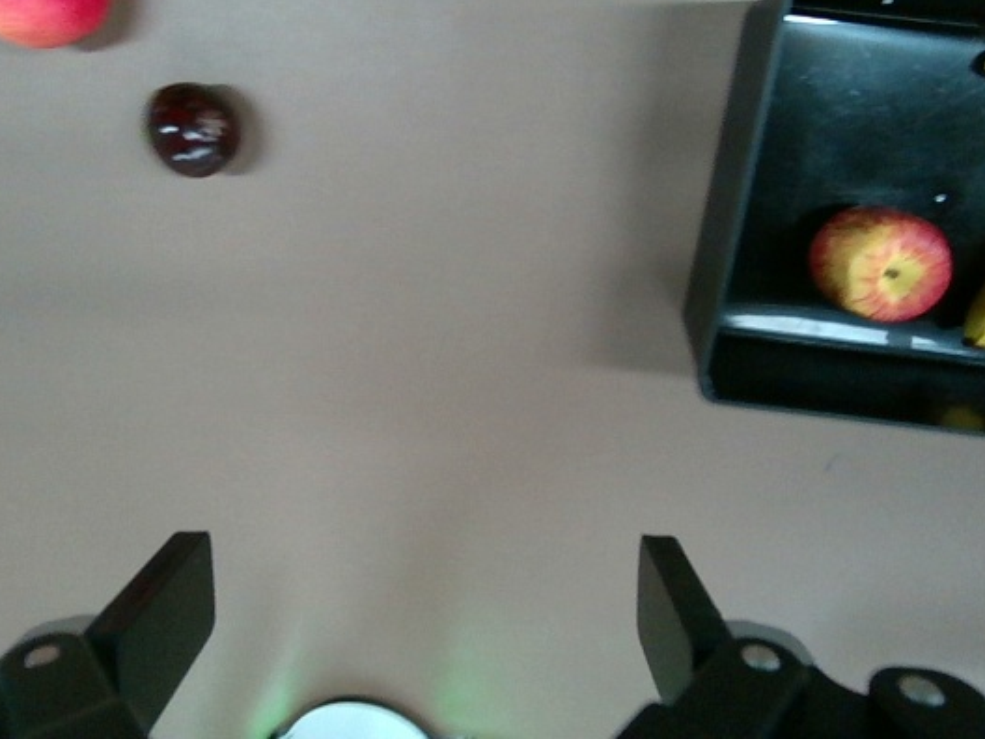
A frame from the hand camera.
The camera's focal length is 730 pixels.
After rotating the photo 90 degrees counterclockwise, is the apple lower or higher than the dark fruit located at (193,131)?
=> higher
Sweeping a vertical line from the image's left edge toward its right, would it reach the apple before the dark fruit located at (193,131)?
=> no
